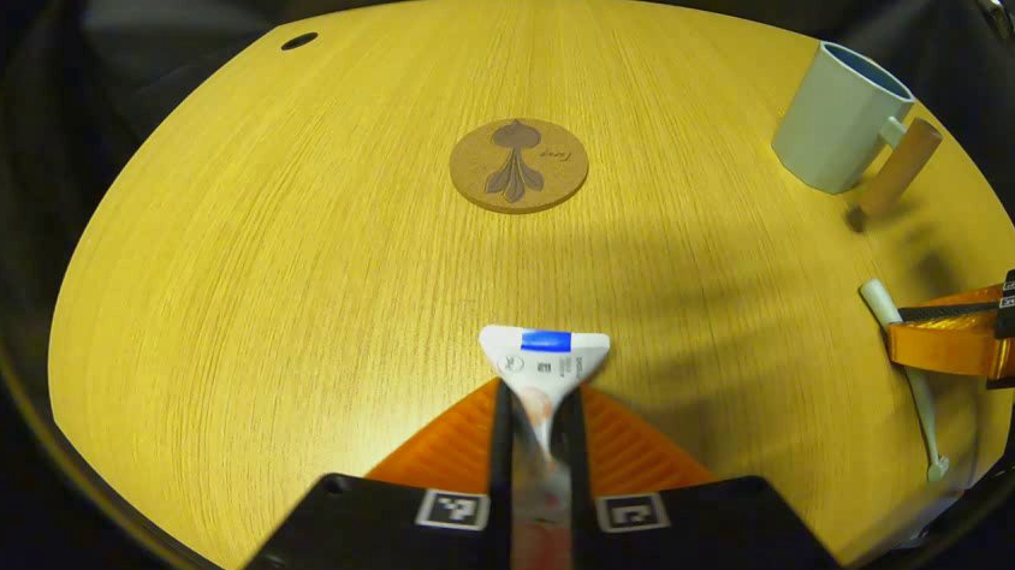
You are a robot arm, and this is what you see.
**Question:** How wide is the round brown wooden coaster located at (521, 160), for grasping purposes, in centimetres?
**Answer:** 8.0 centimetres

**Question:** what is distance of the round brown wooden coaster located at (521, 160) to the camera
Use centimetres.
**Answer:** 22.3 centimetres

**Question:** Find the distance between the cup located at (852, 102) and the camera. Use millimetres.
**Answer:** 156 millimetres

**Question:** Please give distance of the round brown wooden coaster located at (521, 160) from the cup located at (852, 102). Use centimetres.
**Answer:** 20.7 centimetres

